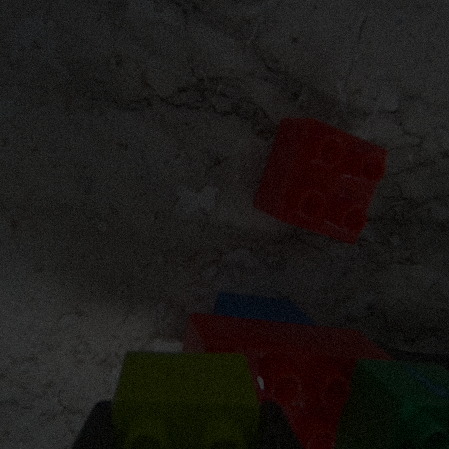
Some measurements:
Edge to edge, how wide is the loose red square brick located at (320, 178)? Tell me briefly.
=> Edge to edge, the loose red square brick located at (320, 178) spans 3.6cm.
